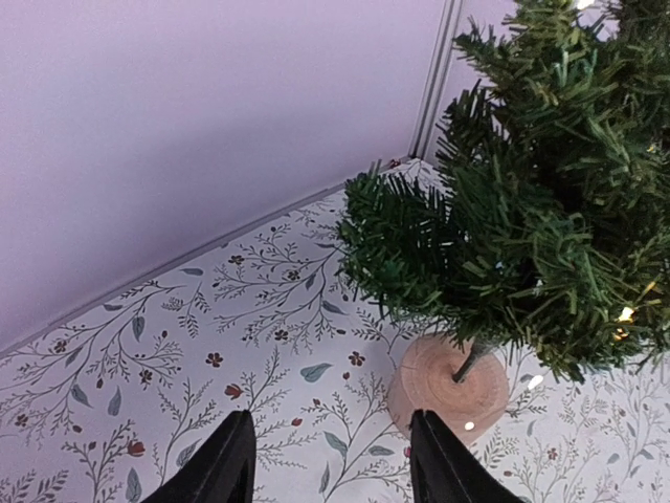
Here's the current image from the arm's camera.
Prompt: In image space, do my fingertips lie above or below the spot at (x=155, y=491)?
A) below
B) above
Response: B

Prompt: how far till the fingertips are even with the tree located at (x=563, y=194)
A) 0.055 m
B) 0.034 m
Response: A

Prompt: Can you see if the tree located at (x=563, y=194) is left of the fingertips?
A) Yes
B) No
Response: B

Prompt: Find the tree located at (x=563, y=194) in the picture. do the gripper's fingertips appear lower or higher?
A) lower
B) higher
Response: A

